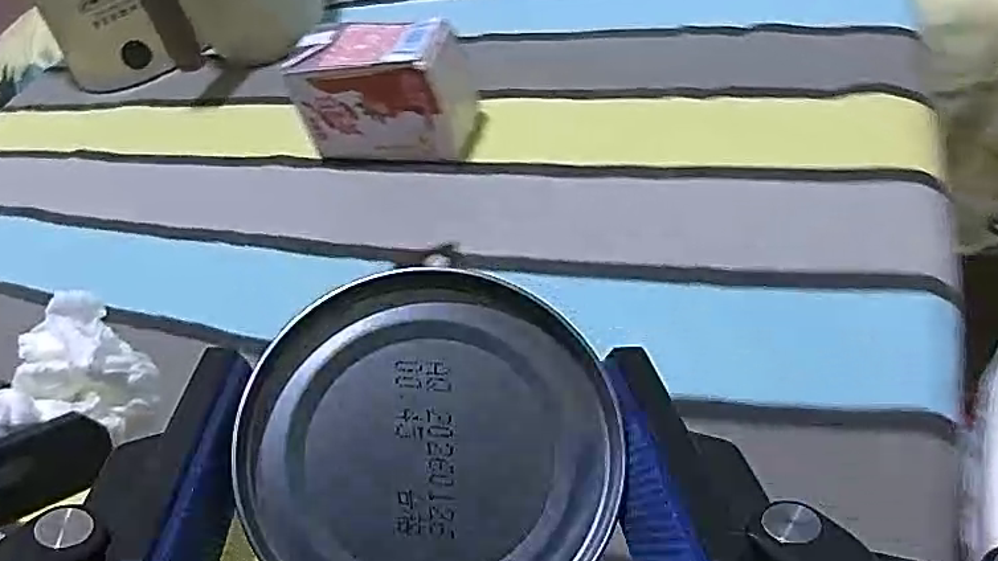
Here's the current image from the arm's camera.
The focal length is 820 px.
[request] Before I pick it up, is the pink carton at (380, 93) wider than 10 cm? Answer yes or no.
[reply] no
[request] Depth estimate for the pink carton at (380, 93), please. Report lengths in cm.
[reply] 32.8 cm
